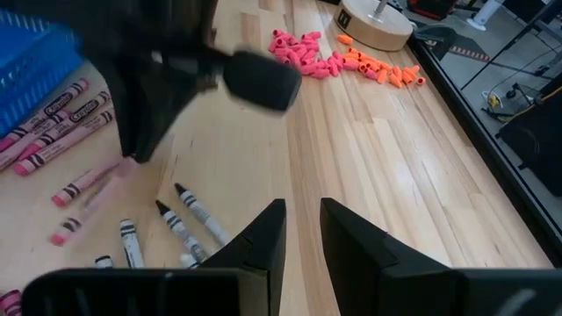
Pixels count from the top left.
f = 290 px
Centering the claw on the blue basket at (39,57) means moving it 18.8 cm left and 5.3 cm up.
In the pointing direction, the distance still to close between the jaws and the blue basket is 12.6 cm.
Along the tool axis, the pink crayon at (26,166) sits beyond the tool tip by 8.4 cm.
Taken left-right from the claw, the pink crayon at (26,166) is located 18.5 cm left.
